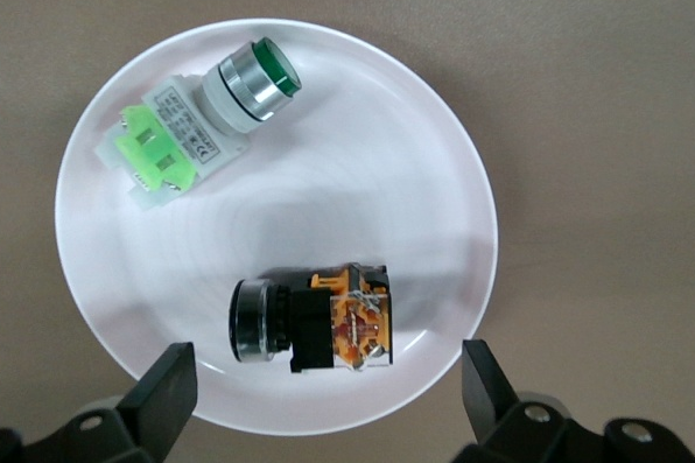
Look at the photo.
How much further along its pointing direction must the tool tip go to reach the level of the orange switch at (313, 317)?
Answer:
That'd be 2.1cm.
